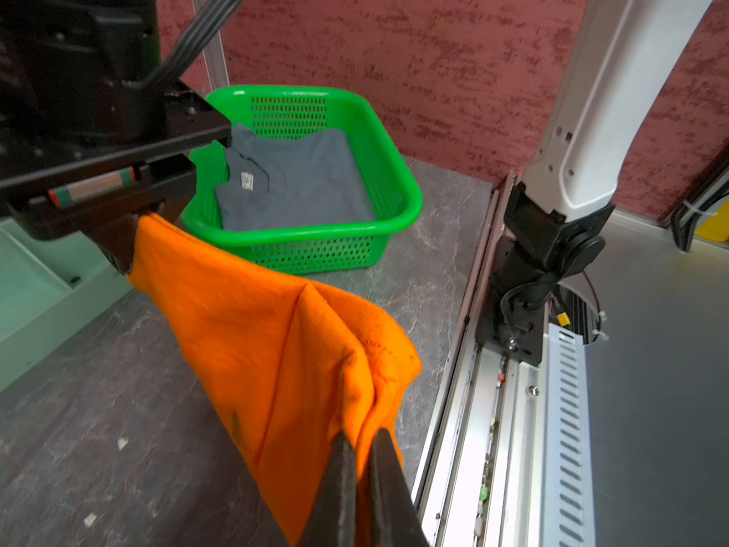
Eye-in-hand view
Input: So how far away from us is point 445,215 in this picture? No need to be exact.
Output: Somewhere near 51 cm.
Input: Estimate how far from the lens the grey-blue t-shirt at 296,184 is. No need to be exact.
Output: Around 48 cm.
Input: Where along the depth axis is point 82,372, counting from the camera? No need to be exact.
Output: Its depth is about 29 cm.
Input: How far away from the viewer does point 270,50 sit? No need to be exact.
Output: Roughly 68 cm from the viewpoint.
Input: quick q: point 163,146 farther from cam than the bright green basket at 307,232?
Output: No.
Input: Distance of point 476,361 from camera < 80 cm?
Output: Yes.
